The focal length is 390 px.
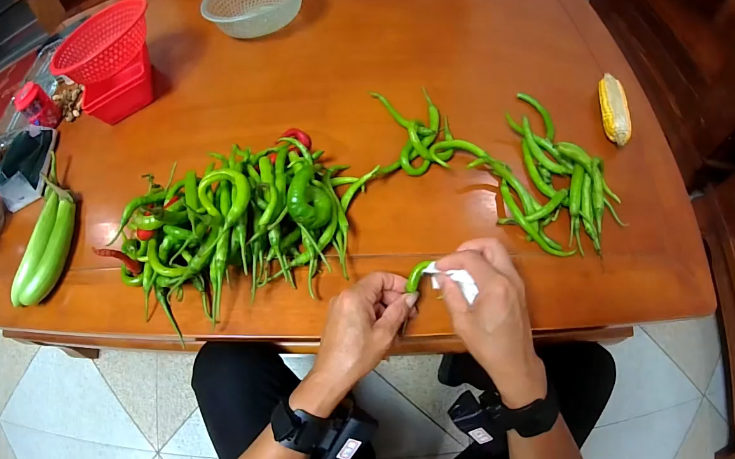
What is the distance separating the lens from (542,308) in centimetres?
39.2

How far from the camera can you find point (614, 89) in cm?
49.1

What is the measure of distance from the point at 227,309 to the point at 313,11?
0.53 metres

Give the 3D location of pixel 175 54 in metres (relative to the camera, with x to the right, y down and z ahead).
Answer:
(-0.337, -0.322, 0.591)

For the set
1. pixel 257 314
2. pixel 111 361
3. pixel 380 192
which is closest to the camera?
pixel 257 314

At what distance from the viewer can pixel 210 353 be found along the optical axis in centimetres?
50.4

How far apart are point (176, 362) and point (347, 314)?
0.79 metres

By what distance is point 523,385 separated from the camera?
0.947 feet

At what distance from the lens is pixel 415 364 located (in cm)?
89.0

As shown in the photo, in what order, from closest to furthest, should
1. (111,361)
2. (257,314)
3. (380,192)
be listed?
1. (257,314)
2. (380,192)
3. (111,361)

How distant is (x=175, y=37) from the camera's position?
626 mm

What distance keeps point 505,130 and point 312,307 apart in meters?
0.33

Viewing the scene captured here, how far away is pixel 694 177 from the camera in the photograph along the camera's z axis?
1.01 m

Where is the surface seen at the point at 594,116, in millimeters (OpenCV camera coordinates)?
(339, -183, 506)

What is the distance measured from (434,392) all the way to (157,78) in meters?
0.87

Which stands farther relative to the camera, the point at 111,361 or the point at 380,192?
the point at 111,361

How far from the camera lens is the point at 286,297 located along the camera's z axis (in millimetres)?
397

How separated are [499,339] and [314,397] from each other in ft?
0.52

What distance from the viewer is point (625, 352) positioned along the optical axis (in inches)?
34.85

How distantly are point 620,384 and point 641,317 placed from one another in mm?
643

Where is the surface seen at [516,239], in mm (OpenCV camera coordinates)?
(167, 9, 422)
